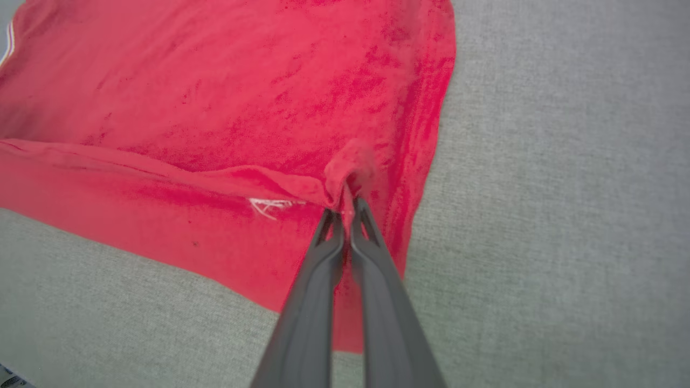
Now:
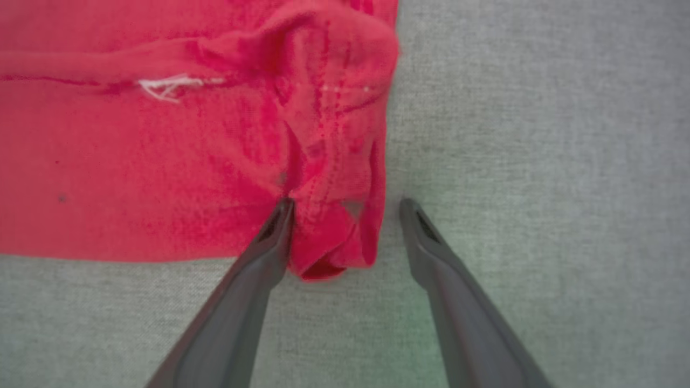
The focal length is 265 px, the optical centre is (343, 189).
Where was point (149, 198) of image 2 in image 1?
[263, 247]
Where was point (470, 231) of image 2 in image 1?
[473, 315]
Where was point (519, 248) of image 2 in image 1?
[511, 336]
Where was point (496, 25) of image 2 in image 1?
[506, 171]
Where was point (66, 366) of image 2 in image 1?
[175, 349]
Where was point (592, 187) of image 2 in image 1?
[577, 300]
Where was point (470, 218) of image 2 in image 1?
[474, 305]
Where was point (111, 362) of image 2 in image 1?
[207, 353]
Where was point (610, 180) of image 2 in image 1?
[593, 296]
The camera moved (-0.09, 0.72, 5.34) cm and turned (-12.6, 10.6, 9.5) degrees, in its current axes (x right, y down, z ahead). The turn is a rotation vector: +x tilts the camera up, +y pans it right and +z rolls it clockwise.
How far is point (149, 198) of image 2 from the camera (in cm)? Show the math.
Same point in image 1: (263, 247)
Lens distortion: small
With the camera's turn undone = (263, 247) rotated by (12.6, -10.6, -9.5) degrees = (216, 207)
Shift in x = 216 − 149 = 67 px
Pixels from centre = 216 − 343 = -127 px
Depth = (focal length × move right − pixels from centre × move ahead) / shift = (265 × (-0.09) − (-127) × 5.34) / 67 = (-23.85 − (-678.18)) / 67 = 654.33 / 67 = 9.8 cm
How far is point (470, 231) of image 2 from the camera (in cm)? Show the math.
Same point in image 1: (473, 315)
Lens distortion: small
With the camera's turn undone = (473, 315) rotated by (12.6, -10.6, -9.5) degrees = (422, 228)
Shift in x = 422 − 470 = -48 px
Pixels from centre = 422 − 343 = 79 px
Depth = (focal length × move right − pixels from centre × move ahead) / shift = (265 × (-0.09) − 79 × 5.34) / (-48) = (-23.85 − 421.86) / (-48) = -445.71 / (-48) = 9.3 cm
